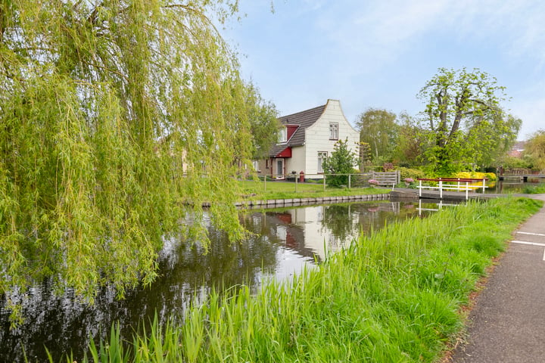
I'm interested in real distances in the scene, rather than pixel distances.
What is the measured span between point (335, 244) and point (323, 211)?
22.0 feet

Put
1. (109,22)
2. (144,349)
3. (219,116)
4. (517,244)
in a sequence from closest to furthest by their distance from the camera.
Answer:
(144,349) < (109,22) < (219,116) < (517,244)

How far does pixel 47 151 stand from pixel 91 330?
233cm

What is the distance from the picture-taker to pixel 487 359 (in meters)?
2.70

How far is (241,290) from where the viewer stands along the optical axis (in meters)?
3.51

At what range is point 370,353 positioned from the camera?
2.73 metres

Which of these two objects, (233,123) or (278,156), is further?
(278,156)

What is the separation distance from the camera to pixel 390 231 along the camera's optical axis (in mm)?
6309

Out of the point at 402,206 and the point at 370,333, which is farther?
the point at 402,206

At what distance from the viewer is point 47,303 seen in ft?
16.6

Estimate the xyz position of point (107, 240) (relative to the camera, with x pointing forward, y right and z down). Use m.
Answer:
(4.11, -1.96, 0.71)

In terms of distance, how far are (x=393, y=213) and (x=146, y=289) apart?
11761 mm

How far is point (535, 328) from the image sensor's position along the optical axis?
3199 mm

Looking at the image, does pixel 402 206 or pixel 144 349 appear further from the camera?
pixel 402 206

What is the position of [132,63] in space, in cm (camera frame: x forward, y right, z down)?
(482, -195, -164)

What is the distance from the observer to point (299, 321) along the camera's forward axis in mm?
3359

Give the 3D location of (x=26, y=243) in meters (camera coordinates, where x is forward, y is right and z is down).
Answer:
(4.11, -2.93, 0.73)

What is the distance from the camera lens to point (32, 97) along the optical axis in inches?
140

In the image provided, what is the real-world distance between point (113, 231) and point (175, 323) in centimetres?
145

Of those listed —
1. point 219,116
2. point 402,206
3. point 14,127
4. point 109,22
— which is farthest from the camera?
point 402,206

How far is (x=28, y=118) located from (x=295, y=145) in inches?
1062

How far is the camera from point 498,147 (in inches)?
1512

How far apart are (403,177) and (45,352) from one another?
89.5 ft
